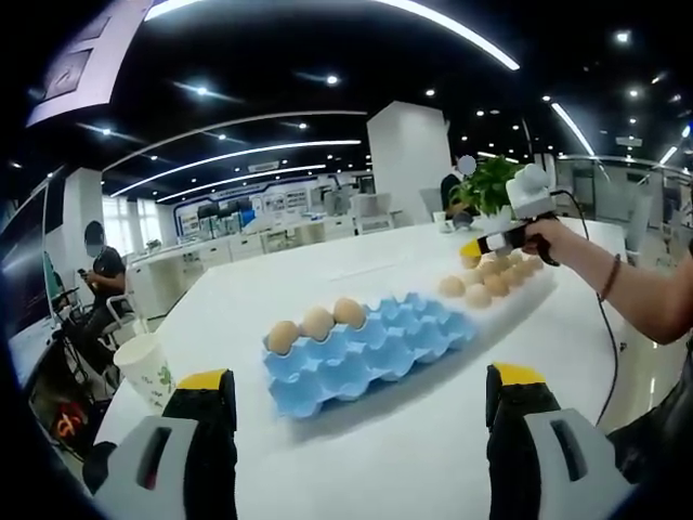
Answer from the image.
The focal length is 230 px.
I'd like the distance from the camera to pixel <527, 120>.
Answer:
116 in
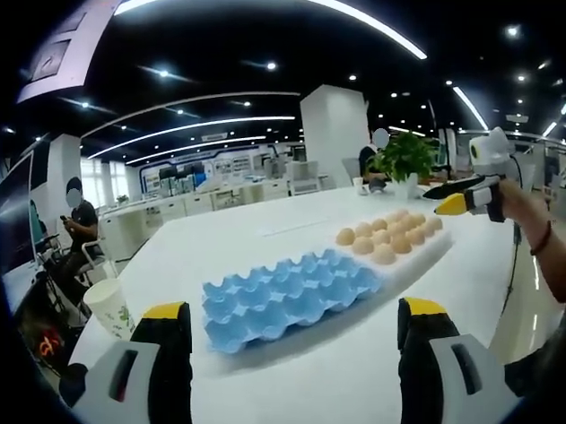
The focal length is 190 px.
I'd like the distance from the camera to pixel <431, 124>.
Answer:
167 in
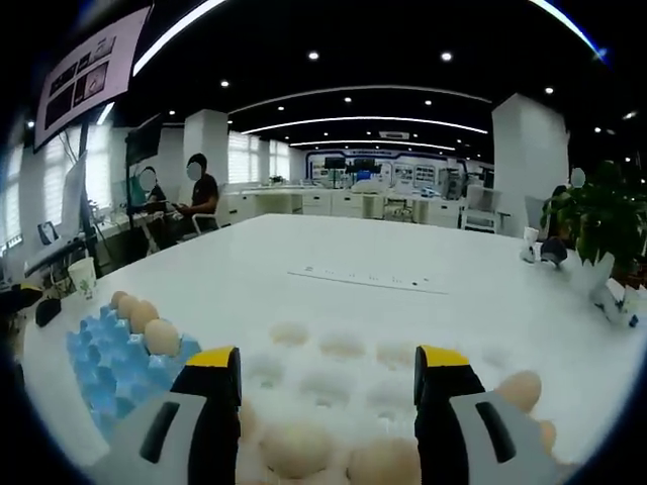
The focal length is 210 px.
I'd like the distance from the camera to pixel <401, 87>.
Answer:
109 in
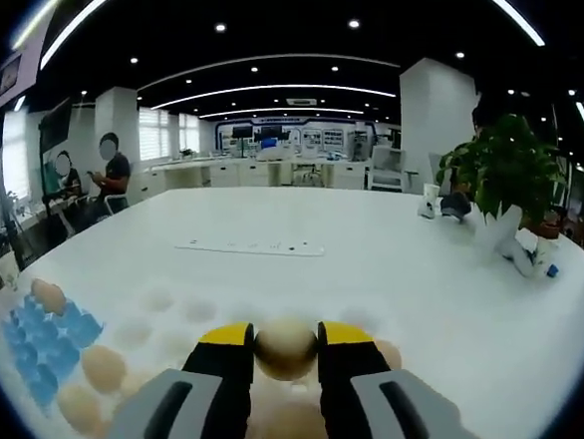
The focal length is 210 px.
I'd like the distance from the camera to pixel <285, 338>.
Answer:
4 in
